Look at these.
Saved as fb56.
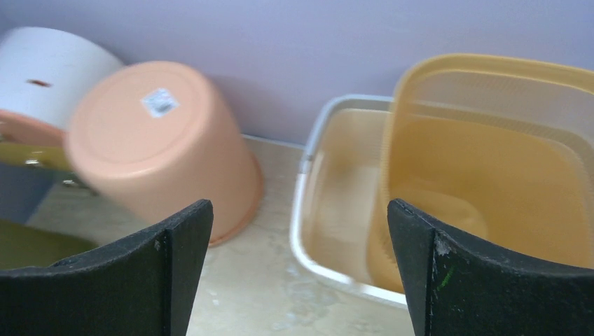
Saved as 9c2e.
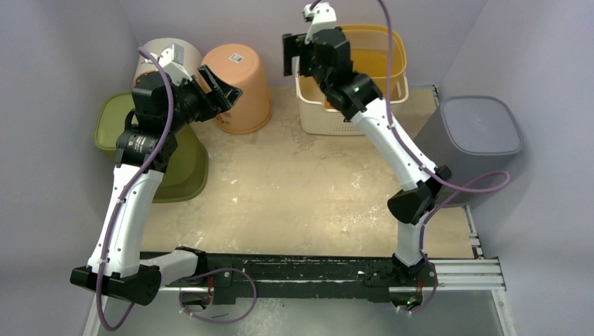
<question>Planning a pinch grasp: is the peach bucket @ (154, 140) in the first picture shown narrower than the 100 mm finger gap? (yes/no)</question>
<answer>no</answer>
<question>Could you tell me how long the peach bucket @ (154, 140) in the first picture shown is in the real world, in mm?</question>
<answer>314 mm</answer>
